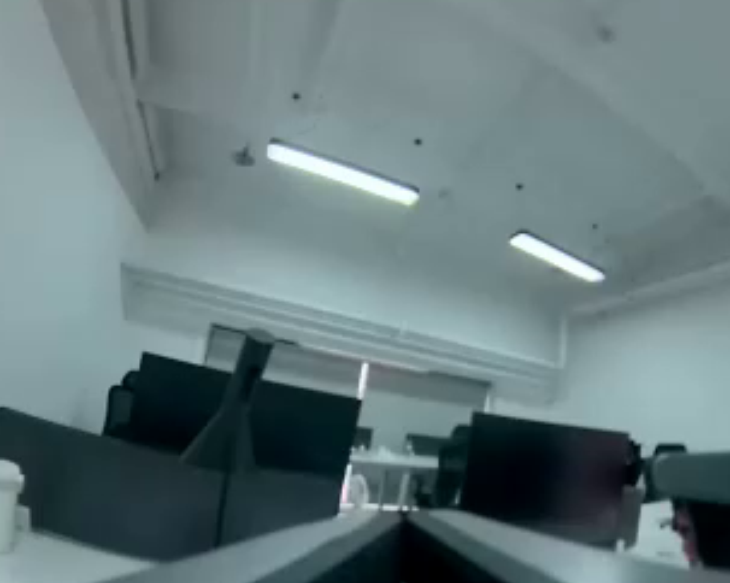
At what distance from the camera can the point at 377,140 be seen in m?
3.295

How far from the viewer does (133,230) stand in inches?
127.79

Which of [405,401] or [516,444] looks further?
[405,401]

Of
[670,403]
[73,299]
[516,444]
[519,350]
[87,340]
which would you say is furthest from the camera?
[519,350]

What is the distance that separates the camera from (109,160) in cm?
267.6

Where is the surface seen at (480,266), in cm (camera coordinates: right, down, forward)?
(152.1, -35.6, 468.0)

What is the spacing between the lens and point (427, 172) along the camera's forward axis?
3516 mm

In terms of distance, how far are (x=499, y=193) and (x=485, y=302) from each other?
1486 mm

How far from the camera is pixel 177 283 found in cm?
338.2

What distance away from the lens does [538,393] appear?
15.319ft

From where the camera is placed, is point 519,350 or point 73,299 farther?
point 519,350

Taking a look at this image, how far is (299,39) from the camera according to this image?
96.37 inches

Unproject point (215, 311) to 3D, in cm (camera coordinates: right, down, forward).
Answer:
(-155.8, 18.9, 367.6)

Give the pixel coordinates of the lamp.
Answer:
(232, 401)

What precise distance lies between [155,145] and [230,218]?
1.077 m

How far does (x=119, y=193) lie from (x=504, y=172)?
3401mm

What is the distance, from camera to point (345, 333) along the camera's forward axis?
3.943 m

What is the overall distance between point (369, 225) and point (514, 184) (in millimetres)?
1726
